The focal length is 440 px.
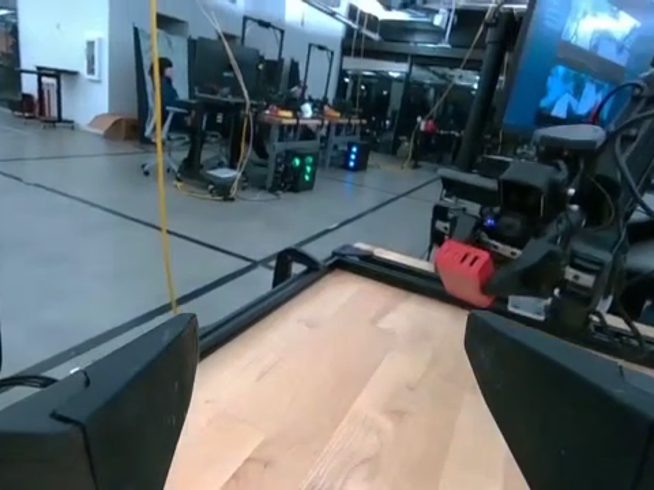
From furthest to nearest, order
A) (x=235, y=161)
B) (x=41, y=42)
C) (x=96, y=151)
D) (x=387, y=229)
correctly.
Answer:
(x=41, y=42)
(x=96, y=151)
(x=235, y=161)
(x=387, y=229)

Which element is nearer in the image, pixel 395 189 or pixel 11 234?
pixel 11 234

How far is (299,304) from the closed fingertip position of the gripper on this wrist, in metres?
0.51

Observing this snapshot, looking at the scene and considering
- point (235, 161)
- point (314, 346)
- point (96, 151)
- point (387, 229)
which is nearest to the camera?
point (314, 346)

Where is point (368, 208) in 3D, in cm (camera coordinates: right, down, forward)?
(42.3, -37.8, 469.6)

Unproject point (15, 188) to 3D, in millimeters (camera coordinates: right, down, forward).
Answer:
(-2599, -474, 3454)

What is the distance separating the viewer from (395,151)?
6.12 meters

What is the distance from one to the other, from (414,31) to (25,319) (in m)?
5.51

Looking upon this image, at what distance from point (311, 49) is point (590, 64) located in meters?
5.01

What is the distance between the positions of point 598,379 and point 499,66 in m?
1.18

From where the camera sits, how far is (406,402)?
1.491 feet

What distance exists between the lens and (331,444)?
1.240 feet

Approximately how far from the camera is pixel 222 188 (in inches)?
166.17

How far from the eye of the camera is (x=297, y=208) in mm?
4356

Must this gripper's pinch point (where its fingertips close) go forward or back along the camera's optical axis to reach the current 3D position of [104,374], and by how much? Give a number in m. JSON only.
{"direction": "back", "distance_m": 0.041}

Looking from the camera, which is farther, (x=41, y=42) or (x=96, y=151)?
(x=41, y=42)

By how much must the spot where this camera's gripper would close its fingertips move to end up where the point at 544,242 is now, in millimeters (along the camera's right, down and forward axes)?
(204, -22, 325)

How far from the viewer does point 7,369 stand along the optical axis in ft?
5.03

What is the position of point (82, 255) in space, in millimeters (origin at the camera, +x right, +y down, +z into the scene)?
(-1487, 62, 2554)

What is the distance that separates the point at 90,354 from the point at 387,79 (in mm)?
5171

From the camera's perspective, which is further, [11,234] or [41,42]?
[41,42]

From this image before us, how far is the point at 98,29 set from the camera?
5379 millimetres

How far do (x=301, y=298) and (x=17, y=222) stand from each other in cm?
304.4

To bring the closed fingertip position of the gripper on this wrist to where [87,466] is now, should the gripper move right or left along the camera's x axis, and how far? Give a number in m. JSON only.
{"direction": "left", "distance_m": 0.033}

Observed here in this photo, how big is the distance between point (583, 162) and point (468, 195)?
72.0 centimetres

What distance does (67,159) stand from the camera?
4.58m

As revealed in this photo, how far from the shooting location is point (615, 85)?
4.064 ft
